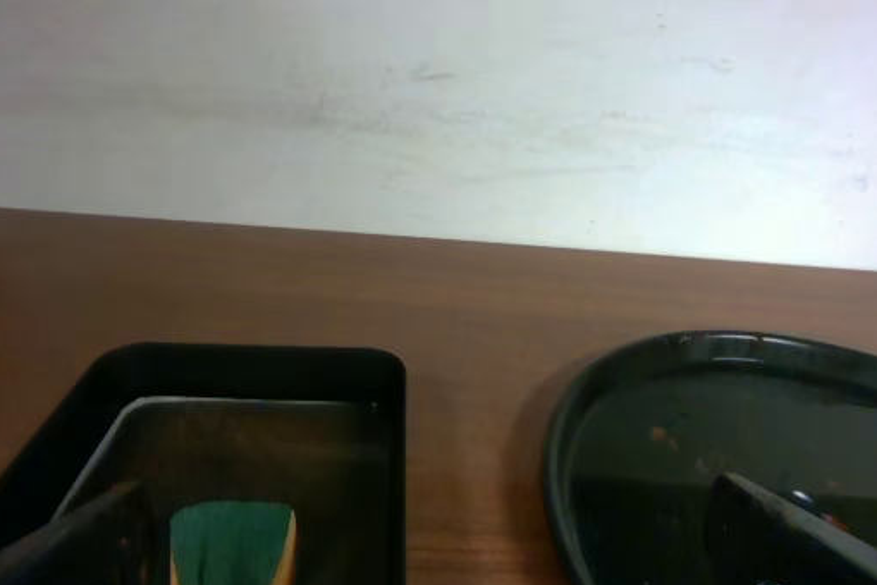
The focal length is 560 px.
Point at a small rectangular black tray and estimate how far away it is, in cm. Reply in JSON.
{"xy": [217, 422], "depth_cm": 34.8}
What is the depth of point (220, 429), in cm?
34.4
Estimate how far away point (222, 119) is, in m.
0.578
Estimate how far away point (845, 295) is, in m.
0.561
